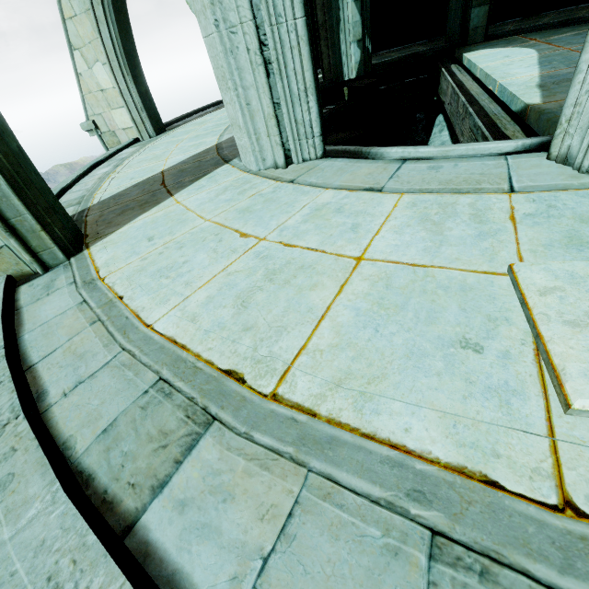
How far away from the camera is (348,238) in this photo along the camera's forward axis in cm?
212

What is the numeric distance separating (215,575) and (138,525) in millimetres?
351

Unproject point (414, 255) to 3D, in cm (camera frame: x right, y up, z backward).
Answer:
(75, 24, -183)

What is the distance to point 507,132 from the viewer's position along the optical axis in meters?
3.51

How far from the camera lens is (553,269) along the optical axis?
4.65 feet

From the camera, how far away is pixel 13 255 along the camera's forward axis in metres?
2.70

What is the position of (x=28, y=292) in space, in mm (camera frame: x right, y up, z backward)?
(-2345, 20, -2592)

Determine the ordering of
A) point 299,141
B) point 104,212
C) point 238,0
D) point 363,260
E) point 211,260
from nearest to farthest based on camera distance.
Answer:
point 363,260 → point 211,260 → point 238,0 → point 299,141 → point 104,212

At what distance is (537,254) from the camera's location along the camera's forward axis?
1.61m

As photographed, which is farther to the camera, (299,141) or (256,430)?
(299,141)

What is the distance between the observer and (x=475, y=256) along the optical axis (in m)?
1.71

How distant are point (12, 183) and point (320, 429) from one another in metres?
3.16

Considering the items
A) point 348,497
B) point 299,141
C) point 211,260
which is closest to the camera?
point 348,497

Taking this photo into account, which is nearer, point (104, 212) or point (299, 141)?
point (299, 141)

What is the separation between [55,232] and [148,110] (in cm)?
611

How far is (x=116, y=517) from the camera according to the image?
1084mm

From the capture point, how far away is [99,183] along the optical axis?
16.6ft

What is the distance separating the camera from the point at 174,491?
111 centimetres

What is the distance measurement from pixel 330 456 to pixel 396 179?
2431 mm

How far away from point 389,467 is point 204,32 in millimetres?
4021

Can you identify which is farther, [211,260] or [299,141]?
[299,141]

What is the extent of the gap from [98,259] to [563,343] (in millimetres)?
3366

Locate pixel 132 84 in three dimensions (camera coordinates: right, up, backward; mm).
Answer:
(-3753, 4859, -6805)
